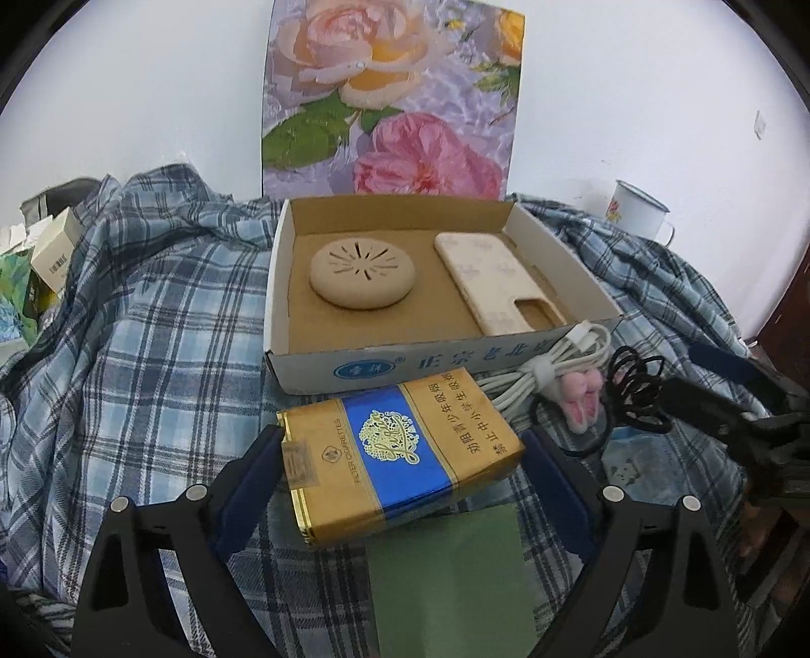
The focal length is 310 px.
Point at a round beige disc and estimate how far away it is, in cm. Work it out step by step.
Pixel: (362, 274)
Edge pixels: (310, 269), (415, 278)
Apparent span = sqrt((415 - 310)**2 + (278 - 269)**2) = 105 px
True span ~ 7.7 cm
Distance = focal length * true span / apparent span = 310 * 7.7 / 105 = 22.7 cm
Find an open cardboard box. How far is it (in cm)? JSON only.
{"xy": [324, 370], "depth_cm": 14.7}
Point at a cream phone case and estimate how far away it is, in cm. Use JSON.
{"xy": [499, 281], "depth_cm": 23.8}
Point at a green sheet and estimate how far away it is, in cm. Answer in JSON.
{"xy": [451, 577], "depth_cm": 9.9}
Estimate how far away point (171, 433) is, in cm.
13.5
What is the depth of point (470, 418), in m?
0.114
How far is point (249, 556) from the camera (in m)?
0.102
